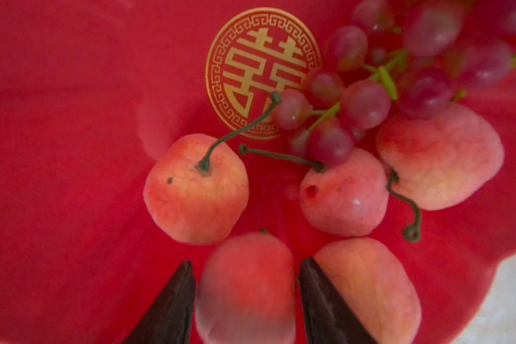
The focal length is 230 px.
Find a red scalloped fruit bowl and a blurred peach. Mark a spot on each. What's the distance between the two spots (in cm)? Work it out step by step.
Red scalloped fruit bowl: at (31, 122), depth ≈ 8.6 cm
Blurred peach: at (246, 300), depth ≈ 7.7 cm
Difference across the image ≈ 9.7 cm
Depth difference = 8.6 − 7.7 = 0.9 cm
Total distance = √(difference across the image² + depth difference²) = √(9.7² + 0.9²) = 9.7 cm
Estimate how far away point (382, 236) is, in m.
0.113
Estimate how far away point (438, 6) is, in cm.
7.7
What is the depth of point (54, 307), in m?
0.082
